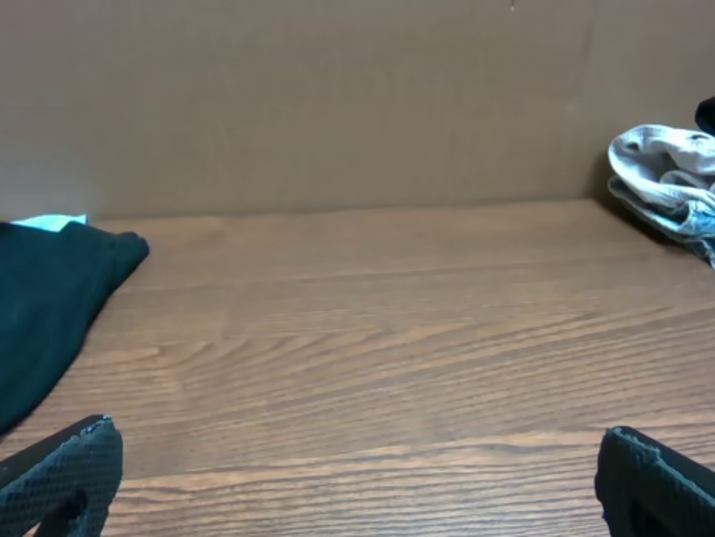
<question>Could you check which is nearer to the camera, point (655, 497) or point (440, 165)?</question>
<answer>point (655, 497)</answer>
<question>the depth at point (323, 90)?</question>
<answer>21.6 inches</answer>
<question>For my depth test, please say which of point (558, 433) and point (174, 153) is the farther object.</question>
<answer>point (174, 153)</answer>
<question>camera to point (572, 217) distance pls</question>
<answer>24.5 inches</answer>
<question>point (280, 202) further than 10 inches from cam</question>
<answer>yes</answer>
